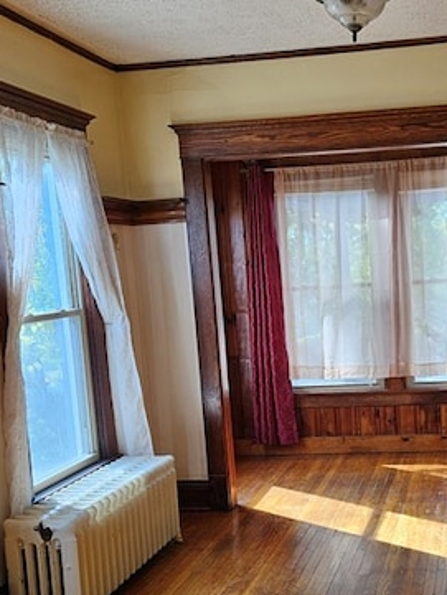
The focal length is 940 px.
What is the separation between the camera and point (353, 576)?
4768 millimetres

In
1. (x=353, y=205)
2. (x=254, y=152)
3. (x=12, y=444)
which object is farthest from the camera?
(x=353, y=205)

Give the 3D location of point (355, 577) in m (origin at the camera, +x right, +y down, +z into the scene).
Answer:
(0.68, 1.46, 4.74)

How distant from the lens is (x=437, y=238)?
740cm

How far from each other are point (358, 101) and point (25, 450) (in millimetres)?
2984

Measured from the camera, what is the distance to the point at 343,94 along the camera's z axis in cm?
592

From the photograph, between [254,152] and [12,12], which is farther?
[254,152]

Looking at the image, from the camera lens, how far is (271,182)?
771cm

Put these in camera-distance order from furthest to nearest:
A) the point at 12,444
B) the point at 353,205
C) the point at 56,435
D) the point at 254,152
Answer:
the point at 353,205, the point at 254,152, the point at 56,435, the point at 12,444

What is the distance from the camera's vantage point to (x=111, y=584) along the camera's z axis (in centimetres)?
461

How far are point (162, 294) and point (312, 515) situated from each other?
1.74 metres

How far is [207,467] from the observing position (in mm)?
6232

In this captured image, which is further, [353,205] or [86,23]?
[353,205]

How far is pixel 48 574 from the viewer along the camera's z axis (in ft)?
13.9

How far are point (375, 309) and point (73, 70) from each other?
3.16 meters

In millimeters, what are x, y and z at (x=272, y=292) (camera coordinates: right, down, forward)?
(407, -32, 7702)

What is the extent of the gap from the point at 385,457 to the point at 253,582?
296 centimetres

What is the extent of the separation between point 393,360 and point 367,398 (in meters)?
0.39

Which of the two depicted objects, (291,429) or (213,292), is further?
(291,429)

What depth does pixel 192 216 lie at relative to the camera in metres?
6.14

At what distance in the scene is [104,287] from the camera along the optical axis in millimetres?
5345

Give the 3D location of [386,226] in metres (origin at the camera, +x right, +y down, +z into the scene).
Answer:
(1.30, -0.55, 7.48)

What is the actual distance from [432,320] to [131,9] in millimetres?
3719
